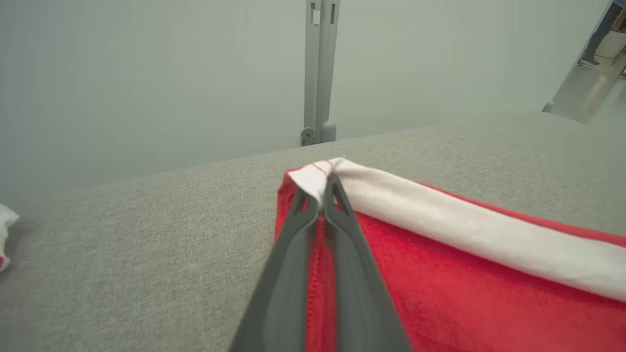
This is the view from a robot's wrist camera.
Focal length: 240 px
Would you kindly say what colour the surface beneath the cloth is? The surface beneath the cloth is grey.
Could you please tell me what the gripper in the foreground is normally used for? It is normally used for grasping and holding objects.
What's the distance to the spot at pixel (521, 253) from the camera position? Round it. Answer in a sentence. The spot at pixel (521, 253) lies at roughly 14 centimeters from the camera.
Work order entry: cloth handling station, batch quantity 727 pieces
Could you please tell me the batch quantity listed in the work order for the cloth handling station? The batch quantity listed is 727 pieces.
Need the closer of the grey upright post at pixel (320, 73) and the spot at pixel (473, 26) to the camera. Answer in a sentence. Between the grey upright post at pixel (320, 73) and the spot at pixel (473, 26), the one closer to the camera is the grey upright post at pixel (320, 73).
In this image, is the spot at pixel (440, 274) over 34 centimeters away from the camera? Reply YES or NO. NO
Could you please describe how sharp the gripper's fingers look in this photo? The gripper's fingers look blurry and out of focus.
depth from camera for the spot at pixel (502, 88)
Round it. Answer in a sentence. From the lens, the spot at pixel (502, 88) is about 76 centimeters away.
